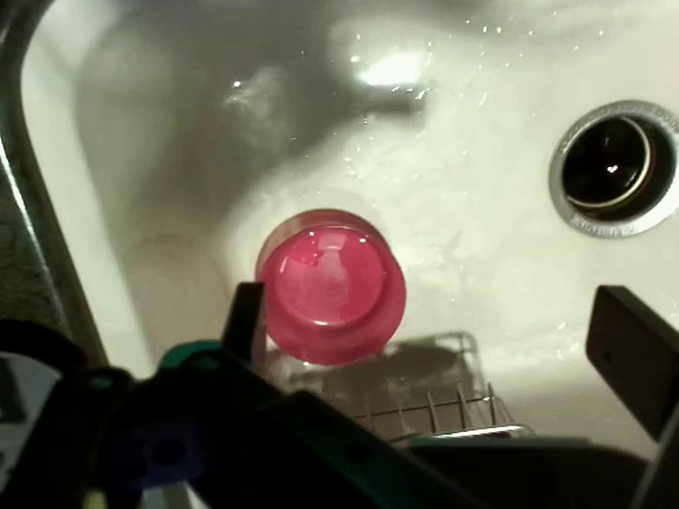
- the point at [354, 14] observed depth: 18 inches
- the pink-red bowl near [332, 290] depth (from camera): 20 inches
- the point at [446, 8] distance from viewpoint: 18 inches
- depth of the point at [90, 13]: 11 inches
- viewer distance to the point at [166, 245]: 15 inches
